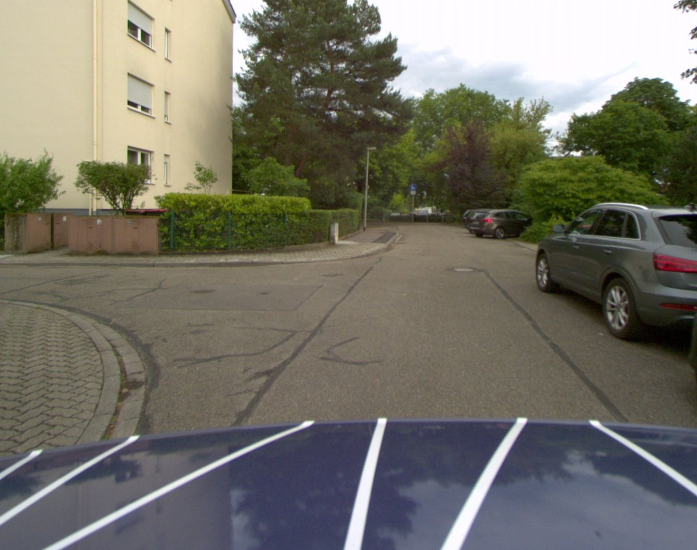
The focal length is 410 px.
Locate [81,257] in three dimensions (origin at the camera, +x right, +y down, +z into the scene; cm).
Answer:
(-722, -57, 1204)

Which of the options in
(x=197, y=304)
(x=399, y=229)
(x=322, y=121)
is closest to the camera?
(x=197, y=304)

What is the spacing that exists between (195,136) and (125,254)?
1091cm

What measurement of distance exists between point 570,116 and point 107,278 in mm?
35800

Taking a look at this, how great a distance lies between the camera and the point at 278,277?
9.68 meters

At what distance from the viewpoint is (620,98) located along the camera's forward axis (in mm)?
38250

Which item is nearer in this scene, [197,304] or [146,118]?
[197,304]

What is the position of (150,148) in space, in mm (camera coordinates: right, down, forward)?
(-8044, -5256, 17179)

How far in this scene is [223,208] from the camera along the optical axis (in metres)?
12.4

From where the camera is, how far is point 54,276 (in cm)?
1018

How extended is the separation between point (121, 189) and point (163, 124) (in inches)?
282

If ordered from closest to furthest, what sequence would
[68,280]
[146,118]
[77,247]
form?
[68,280] < [77,247] < [146,118]

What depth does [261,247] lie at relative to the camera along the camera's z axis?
12.8 meters

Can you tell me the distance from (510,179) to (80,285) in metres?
32.8

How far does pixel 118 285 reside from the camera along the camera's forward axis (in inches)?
354

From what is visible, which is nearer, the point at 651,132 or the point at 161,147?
the point at 161,147

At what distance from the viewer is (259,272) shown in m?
10.6

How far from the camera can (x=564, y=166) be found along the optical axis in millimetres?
18890

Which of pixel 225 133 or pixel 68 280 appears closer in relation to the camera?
pixel 68 280

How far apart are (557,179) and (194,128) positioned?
58.0 feet

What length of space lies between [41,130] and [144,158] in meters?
3.55

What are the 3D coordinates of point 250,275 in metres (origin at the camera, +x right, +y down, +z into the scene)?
(-2.29, -0.05, 10.26)

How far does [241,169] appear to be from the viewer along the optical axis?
136 ft
